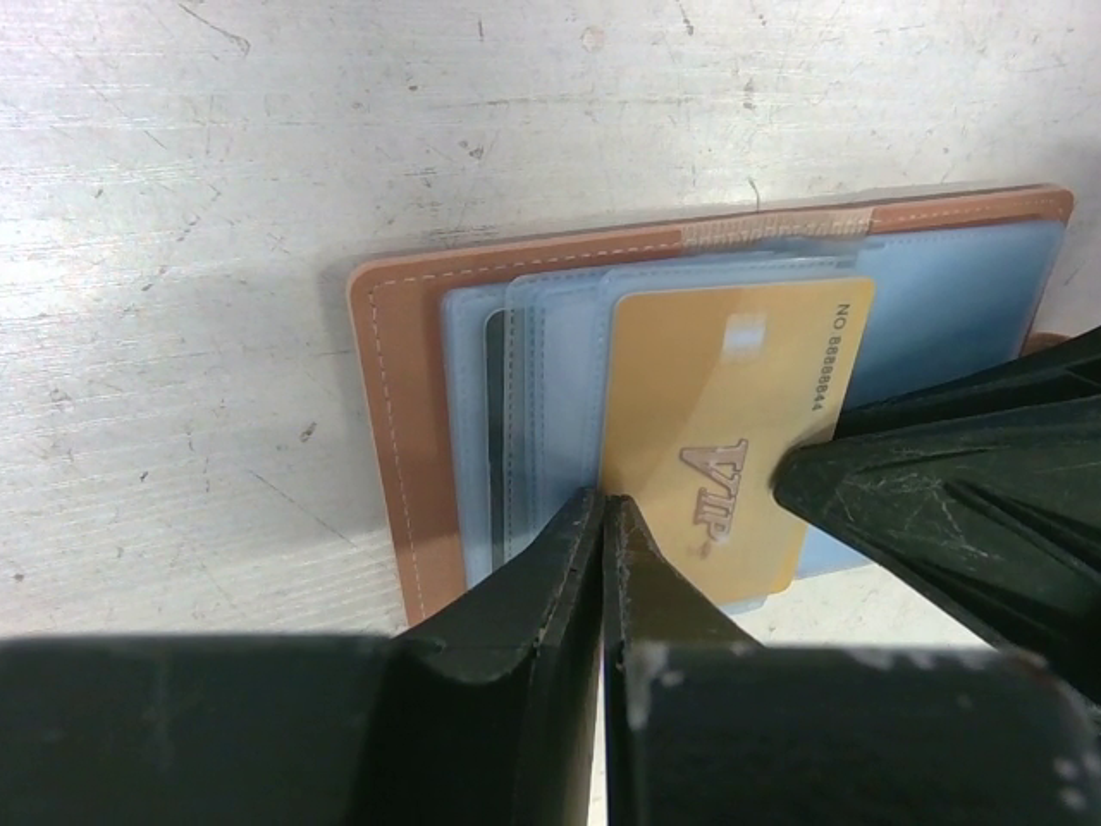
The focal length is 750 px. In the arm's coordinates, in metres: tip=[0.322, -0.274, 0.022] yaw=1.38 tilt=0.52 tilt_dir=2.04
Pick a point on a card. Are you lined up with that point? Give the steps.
Card: pixel (731, 357)
Going straight down, the gripper lands at: (578, 466)
Error right in the picture ≈ 0.027 m
Error up in the picture ≈ 0.028 m
Picture right, in the arm's axes = (cos(yaw), sin(yaw)) = (cos(1.38), sin(1.38)) = (0.190, 0.982)
Picture up, in the arm's axes = (-sin(yaw), cos(yaw)) = (-0.982, 0.190)
Move = error right × picture right + error up × picture up = 0.027 × (0.190, 0.982) + 0.028 × (-0.982, 0.190) = (-0.022, 0.032) m
Goal = tip + move = (0.322, -0.274) + (-0.022, 0.032) = (0.300, -0.242) m
Length of the move = √((-0.022)² + 0.032²) = 0.039 m
Lined up (within 0.02 m)? 0.039 ≥ 0.02, so no
